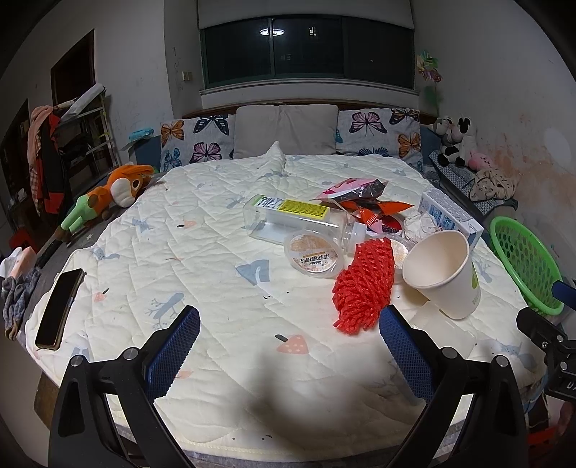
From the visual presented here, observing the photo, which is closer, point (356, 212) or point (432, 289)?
point (432, 289)

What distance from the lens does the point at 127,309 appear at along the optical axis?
22.3 cm

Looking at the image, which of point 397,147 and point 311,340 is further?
point 397,147

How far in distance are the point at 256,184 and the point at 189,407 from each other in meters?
0.41

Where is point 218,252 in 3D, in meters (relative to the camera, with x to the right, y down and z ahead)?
(-0.098, 0.011, 0.306)

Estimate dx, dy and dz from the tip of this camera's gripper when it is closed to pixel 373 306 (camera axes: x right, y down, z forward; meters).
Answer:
(0.074, 0.018, 0.046)

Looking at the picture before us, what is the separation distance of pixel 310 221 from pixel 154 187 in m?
0.49

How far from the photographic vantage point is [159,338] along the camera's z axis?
7.5cm

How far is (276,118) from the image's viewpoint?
1083mm

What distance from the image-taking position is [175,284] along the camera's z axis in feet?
0.85

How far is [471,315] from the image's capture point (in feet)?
0.61

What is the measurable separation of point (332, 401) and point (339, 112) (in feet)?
4.22

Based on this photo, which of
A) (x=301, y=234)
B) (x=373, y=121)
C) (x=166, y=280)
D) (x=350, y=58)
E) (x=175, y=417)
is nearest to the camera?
(x=175, y=417)

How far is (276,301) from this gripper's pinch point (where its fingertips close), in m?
0.11

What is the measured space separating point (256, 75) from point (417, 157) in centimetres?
158.7

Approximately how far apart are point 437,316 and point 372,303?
10.0cm

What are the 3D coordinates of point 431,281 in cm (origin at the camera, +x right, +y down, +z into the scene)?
(15.4, 3.9, 19.9)

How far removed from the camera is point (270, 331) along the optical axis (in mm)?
207

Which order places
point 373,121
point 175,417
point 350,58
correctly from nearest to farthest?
1. point 175,417
2. point 373,121
3. point 350,58

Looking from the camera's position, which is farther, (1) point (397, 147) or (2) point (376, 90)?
(2) point (376, 90)

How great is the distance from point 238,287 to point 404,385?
0.684 ft

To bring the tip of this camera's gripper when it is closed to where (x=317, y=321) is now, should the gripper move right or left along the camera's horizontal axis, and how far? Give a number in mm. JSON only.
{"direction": "right", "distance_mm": 30}

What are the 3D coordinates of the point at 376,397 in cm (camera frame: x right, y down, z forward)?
(7.6, 13.1, 14.5)

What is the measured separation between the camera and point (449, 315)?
0.18m

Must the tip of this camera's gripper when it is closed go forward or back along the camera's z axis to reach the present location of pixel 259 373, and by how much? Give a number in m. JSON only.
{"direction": "forward", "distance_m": 0.043}

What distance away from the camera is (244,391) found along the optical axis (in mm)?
160

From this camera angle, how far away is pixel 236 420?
0.14 m
